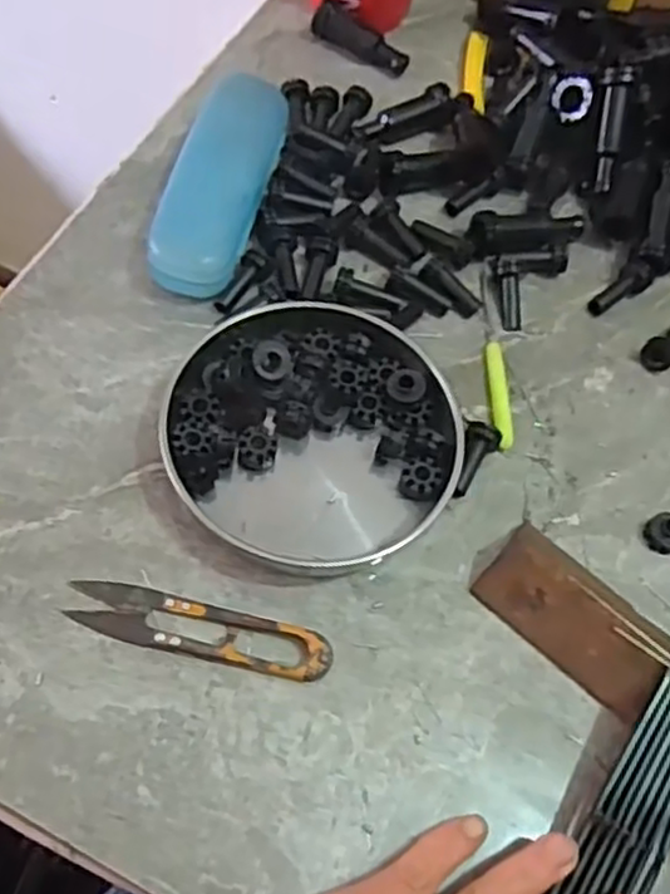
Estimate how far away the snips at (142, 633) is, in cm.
36.8
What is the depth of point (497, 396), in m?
0.426
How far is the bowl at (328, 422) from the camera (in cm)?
40.0
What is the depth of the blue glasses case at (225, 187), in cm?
45.3
